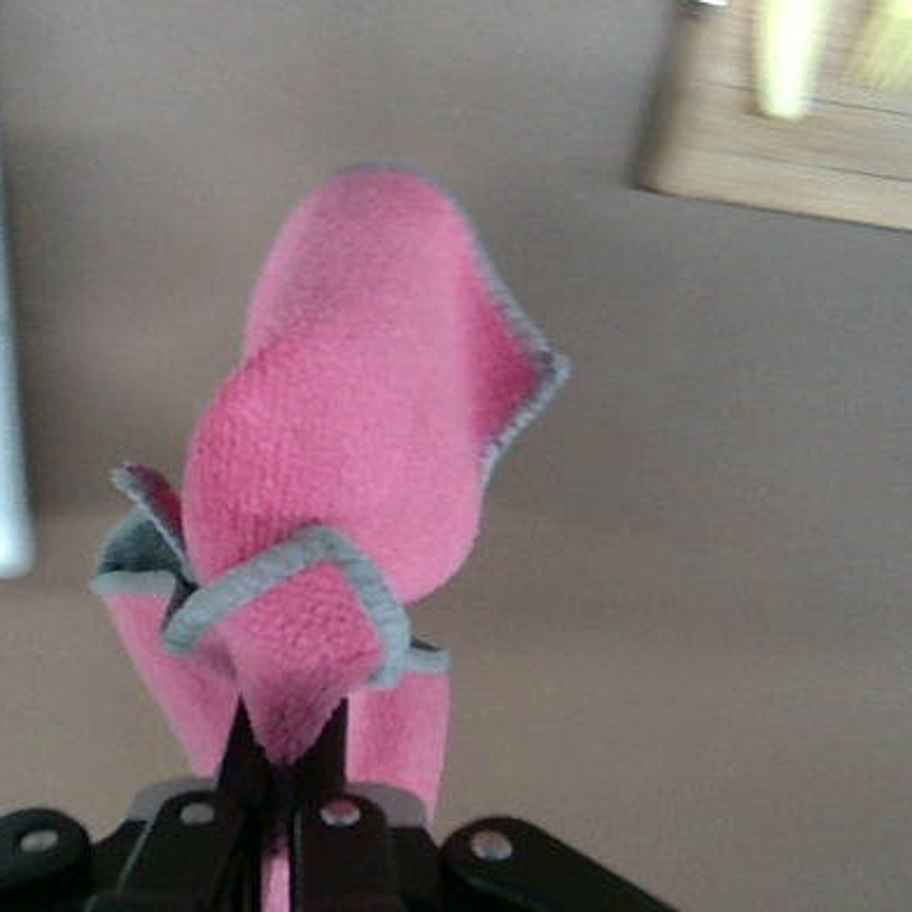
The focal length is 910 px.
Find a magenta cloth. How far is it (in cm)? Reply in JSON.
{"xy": [374, 402], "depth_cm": 13.9}
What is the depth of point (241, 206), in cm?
33.8
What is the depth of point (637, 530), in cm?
41.1
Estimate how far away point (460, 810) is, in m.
0.469
